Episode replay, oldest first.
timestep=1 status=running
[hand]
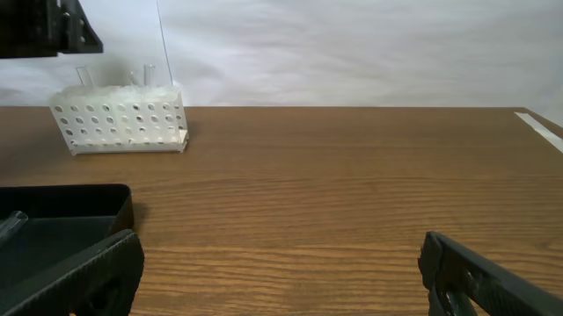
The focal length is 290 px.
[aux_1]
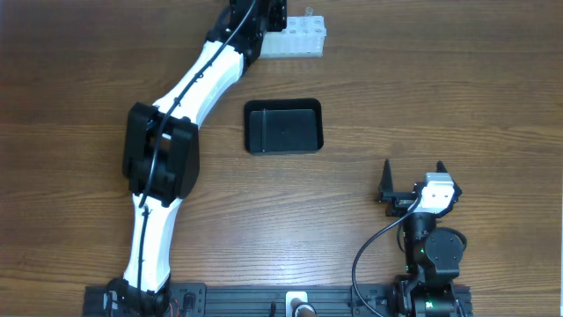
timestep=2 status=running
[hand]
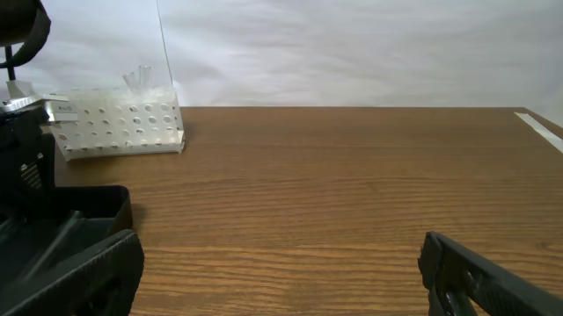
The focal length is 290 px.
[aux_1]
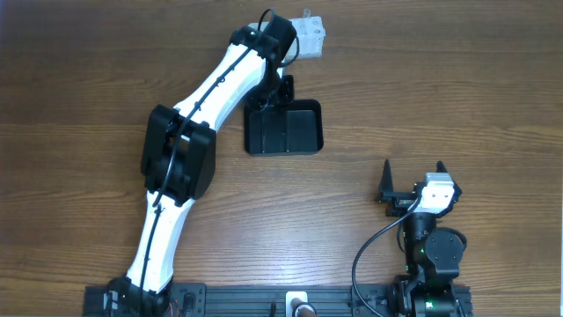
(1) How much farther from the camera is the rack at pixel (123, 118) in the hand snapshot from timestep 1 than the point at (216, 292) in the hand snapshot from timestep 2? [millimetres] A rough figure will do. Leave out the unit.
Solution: 169
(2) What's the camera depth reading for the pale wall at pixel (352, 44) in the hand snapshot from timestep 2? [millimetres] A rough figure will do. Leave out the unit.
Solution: 558
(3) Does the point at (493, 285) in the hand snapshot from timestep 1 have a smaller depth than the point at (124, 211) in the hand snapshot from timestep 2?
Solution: Yes.
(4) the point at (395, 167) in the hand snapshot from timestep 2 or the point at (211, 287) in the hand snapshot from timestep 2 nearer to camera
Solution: point at (211, 287) in the hand snapshot from timestep 2
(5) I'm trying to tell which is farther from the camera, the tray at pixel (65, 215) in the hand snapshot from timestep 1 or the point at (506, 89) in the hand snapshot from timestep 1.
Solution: point at (506, 89) in the hand snapshot from timestep 1
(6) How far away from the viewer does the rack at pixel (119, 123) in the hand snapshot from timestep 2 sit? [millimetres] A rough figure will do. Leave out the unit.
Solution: 437
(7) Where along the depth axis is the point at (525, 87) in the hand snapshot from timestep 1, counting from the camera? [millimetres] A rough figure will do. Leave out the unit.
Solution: 614
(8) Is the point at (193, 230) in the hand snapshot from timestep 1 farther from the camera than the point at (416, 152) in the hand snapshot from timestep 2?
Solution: No.
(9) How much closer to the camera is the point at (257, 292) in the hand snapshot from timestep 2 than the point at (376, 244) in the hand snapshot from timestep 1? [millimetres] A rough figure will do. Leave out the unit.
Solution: 49
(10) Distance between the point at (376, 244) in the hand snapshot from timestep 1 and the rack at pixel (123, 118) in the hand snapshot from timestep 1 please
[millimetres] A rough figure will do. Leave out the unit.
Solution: 394
